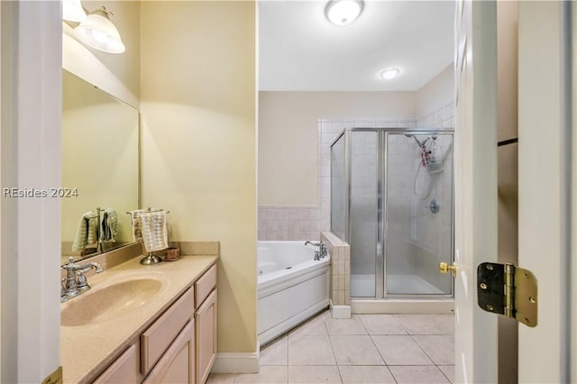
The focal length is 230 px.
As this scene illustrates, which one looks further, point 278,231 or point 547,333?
point 278,231

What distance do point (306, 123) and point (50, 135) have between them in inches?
129

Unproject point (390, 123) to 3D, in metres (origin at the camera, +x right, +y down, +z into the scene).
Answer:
(1.52, -1.01, 3.43)

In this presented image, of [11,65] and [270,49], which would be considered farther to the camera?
[270,49]

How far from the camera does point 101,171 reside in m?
1.34

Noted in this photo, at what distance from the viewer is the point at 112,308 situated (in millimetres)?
1088

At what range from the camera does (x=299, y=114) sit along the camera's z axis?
11.2ft

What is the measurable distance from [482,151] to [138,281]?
58.6 inches

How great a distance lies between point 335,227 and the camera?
10.4 ft

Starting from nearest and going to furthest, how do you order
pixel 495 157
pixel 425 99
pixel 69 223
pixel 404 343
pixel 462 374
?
pixel 495 157 → pixel 462 374 → pixel 69 223 → pixel 404 343 → pixel 425 99

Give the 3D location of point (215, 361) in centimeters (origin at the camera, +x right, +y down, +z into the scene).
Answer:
(-51, 118, 161)

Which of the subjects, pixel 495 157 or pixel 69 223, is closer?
pixel 495 157

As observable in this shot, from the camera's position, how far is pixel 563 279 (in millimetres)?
324

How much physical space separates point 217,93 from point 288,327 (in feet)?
6.62

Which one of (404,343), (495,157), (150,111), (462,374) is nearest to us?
(495,157)

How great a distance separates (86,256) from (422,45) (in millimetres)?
3261

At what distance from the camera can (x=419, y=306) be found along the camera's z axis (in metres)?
2.42

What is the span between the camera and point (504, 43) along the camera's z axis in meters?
0.67

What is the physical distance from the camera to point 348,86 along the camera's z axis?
324 cm

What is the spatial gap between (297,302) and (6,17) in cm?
229

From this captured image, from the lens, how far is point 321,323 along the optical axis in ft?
7.27

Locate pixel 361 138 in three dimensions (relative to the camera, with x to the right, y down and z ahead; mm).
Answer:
(892, -651, 2814)

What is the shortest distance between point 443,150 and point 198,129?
268cm
